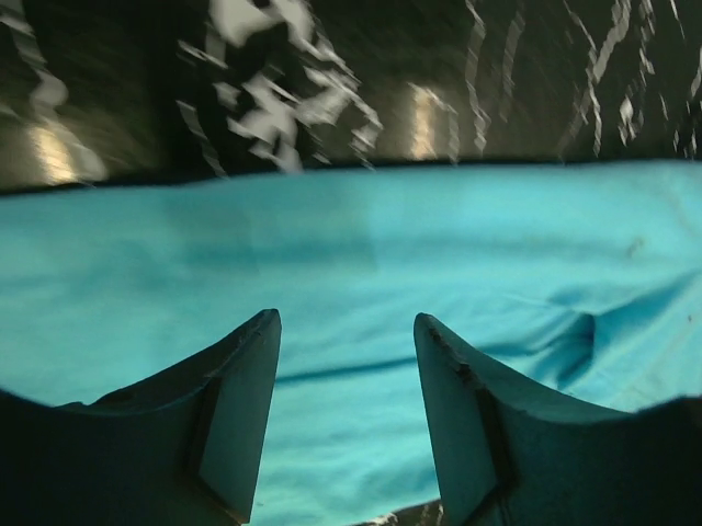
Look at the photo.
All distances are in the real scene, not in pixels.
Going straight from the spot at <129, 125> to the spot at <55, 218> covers four centimetres.
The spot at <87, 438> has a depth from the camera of five centimetres.
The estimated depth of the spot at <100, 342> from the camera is sixteen centimetres.
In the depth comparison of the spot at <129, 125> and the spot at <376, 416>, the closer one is the spot at <129, 125>.
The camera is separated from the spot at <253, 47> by thirteen centimetres.
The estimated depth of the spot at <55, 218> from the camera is fourteen centimetres.
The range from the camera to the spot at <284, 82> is fourteen centimetres.
